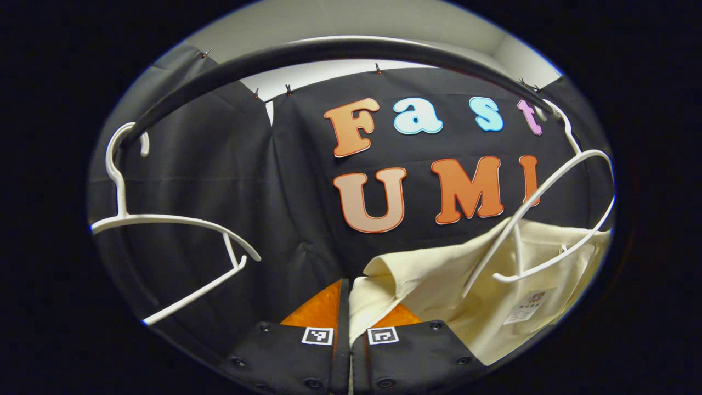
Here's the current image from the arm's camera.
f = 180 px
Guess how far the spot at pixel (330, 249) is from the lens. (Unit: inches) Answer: 40.3
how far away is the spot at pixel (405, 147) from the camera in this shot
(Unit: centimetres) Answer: 81.8
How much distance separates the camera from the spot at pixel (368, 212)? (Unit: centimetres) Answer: 88.6
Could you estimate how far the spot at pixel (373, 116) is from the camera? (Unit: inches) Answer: 34.3
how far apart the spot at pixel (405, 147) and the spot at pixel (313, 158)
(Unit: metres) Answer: 0.536
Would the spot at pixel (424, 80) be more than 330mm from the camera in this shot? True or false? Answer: True.
